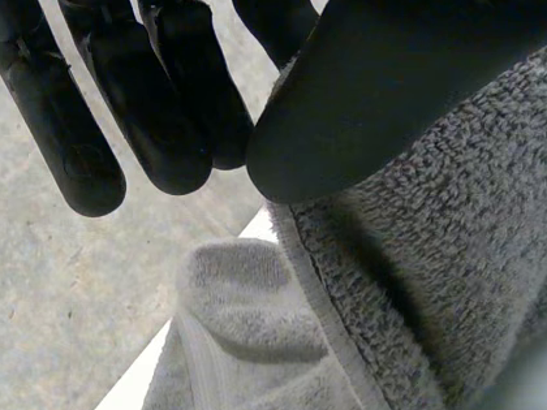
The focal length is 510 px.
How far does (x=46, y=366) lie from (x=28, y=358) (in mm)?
23

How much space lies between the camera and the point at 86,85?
0.64 metres

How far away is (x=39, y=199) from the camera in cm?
60.7

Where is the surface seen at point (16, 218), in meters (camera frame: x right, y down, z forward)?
(-0.310, 0.016, 0.594)

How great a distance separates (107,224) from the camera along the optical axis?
63.8cm

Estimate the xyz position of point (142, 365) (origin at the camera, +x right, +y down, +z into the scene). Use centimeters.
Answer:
(-15.8, 19.3, 60.6)

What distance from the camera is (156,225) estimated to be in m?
0.66

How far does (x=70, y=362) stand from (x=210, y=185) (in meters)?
0.29

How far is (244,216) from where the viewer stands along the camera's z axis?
712 mm

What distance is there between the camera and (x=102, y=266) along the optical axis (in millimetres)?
630

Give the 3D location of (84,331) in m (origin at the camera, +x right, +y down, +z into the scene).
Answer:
(-0.233, 0.156, 0.615)

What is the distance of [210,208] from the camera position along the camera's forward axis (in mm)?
694

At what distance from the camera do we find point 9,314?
1.914 feet

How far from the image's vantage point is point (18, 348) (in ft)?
1.92

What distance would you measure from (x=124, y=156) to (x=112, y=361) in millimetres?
259
